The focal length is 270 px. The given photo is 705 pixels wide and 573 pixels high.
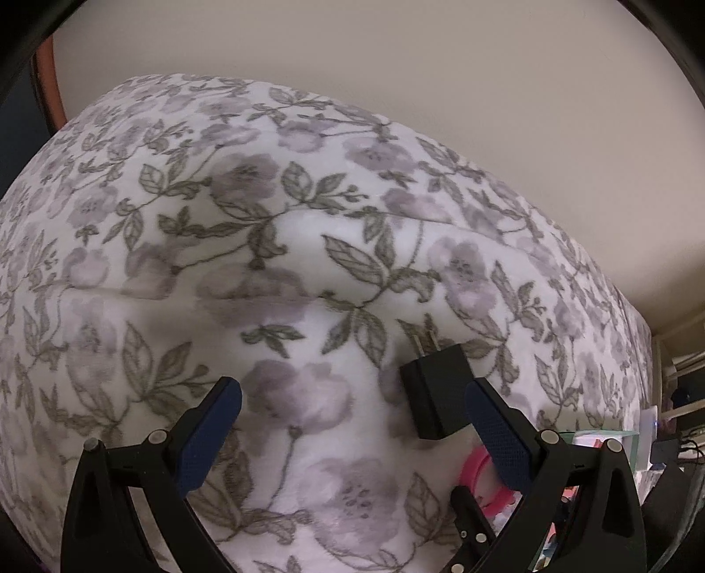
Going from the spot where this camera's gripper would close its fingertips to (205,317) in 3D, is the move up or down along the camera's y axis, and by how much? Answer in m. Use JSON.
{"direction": "up", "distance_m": 0.026}

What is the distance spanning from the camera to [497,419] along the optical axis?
78 millimetres

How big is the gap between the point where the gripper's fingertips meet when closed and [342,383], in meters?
0.035

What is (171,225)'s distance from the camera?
17.3 cm

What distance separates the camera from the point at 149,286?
15.3cm

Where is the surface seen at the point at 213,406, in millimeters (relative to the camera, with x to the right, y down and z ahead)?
(-49, 37, 83)

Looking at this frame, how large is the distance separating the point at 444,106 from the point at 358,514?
41.0cm

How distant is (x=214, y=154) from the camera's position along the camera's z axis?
8.22 inches

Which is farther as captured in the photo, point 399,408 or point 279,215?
point 279,215

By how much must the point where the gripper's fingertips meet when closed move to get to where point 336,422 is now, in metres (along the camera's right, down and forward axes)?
(-0.009, 0.037, 0.021)

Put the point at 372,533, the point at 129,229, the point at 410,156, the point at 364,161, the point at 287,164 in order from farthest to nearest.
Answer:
the point at 410,156, the point at 364,161, the point at 287,164, the point at 129,229, the point at 372,533

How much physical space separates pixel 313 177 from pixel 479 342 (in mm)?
195

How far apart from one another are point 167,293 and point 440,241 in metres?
0.215

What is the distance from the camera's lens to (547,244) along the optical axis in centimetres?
26.7

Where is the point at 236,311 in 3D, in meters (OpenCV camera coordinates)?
(-0.072, 0.005, 0.159)

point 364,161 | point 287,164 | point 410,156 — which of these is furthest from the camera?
point 410,156

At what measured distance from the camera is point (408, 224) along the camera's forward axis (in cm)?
21.7

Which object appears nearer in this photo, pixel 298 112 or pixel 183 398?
pixel 183 398

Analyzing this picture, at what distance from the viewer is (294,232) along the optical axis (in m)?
0.193

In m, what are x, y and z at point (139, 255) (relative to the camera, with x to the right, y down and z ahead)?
(-0.163, -0.036, 0.158)

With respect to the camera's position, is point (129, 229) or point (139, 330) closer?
point (139, 330)

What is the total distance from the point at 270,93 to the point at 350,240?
26.5cm

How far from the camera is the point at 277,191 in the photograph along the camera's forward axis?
205 mm

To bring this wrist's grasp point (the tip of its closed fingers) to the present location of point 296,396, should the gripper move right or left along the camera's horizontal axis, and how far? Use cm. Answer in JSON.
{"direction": "left", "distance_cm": 3.3}

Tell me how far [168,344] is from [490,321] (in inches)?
9.43

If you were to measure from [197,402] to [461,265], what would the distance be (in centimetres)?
22.1

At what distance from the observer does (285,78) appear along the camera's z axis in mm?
281
